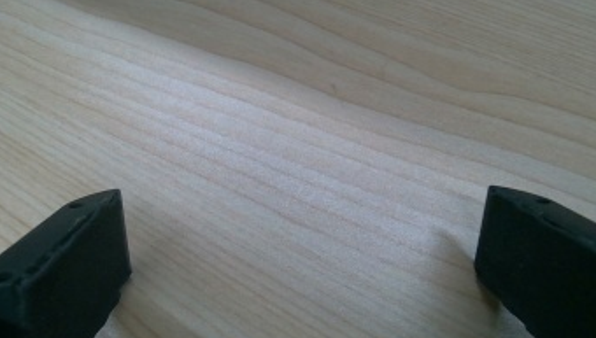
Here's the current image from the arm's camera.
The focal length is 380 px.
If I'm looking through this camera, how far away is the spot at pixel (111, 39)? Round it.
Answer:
Maybe 0.13 meters.
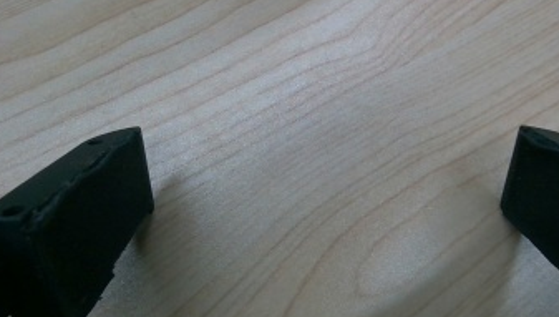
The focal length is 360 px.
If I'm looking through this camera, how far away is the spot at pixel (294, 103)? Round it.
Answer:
Maybe 0.11 meters.
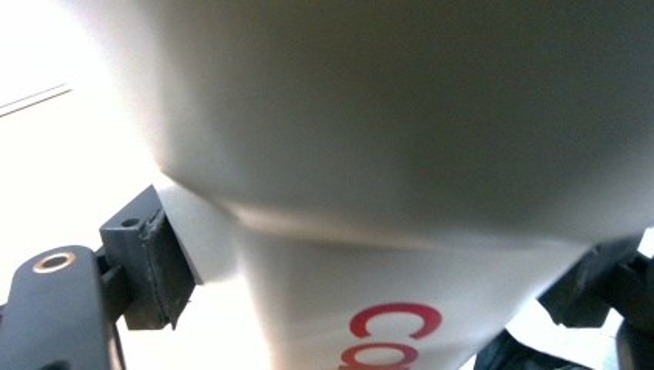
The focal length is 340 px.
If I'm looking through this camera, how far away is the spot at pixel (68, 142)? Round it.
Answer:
Maybe 0.21 meters.
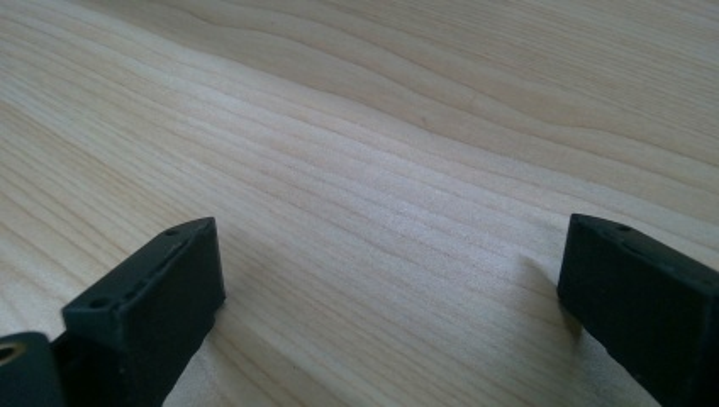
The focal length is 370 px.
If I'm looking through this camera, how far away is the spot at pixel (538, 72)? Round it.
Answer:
Maybe 0.14 meters.
